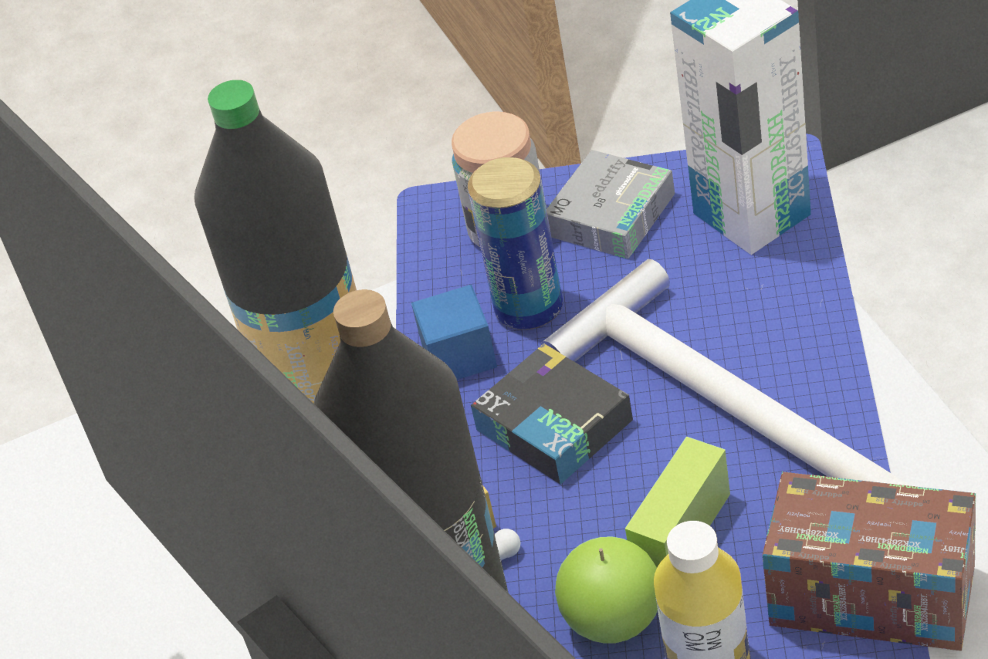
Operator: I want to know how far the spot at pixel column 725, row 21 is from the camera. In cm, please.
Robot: The camera's distance to the spot at pixel column 725, row 21 comes out to 151 cm.
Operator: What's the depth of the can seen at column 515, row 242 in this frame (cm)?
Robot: Seen from the camera, the can seen at column 515, row 242 lies at a depth of 153 cm.
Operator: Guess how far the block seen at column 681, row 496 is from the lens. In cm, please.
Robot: The depth of the block seen at column 681, row 496 is 141 cm.
